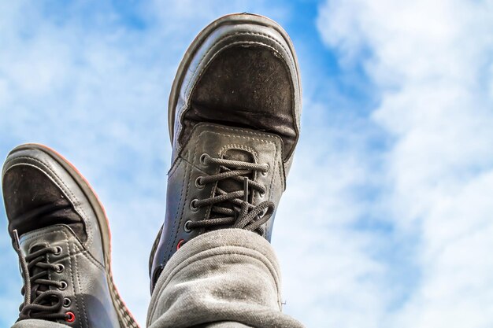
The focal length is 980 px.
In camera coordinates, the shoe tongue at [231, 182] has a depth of 76 centimeters.
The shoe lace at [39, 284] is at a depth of 86 centimeters.
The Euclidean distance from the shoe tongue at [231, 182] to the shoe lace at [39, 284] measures 22 centimeters.
